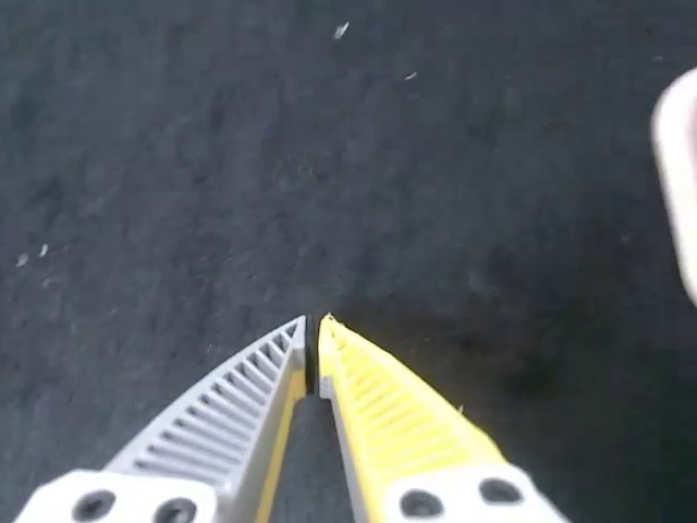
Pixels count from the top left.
how far away is pixel (33,172) from the camera in this shot
In m, please. 0.156m.
Say the depth of pixel (631,425). In m, please. 0.131m.
Where along the depth axis is pixel (513,441), counting from the camera? In m, please. 0.133m.
From this vantage point, how far off is pixel (273,101)? In m, please. 0.152m.
What's the camera's distance to pixel (636,189)? In m, please. 0.138m.
Range to pixel (392,35)? In m, please. 0.150m.
